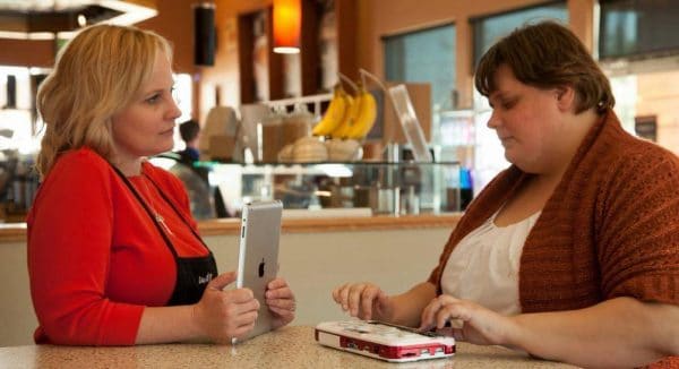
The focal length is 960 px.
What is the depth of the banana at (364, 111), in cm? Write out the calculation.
Opposite edges: (371, 92), (354, 139)
True span ~ 22.3 cm
Span in pixels = sqrt((371 - 354)**2 + (139 - 92)**2) = 50 px
Distance from the camera = focal length * true span / span in pixels = 960 * 22.3 / 50 = 428.2 cm
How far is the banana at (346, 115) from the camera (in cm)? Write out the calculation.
Opposite edges: (354, 95), (339, 138)
True span ~ 20.5 cm
Span in pixels = sqrt((354 - 339)**2 + (138 - 95)**2) = 46 px
Distance from the camera = focal length * true span / span in pixels = 960 * 20.5 / 46 = 427.8 cm
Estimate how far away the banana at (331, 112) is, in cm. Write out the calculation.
Opposite edges: (341, 86), (314, 135)
True span ~ 25.6 cm
Span in pixels = sqrt((341 - 314)**2 + (135 - 86)**2) = 56 px
Distance from the camera = focal length * true span / span in pixels = 960 * 25.6 / 56 = 438.9 cm
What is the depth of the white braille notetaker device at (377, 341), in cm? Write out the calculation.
Opposite edges: (315, 328), (453, 355)
True span ~ 23.1 cm
Span in pixels = sqrt((453 - 315)**2 + (355 - 328)**2) = 141 px
Distance from the camera = focal length * true span / span in pixels = 960 * 23.1 / 141 = 157.3 cm
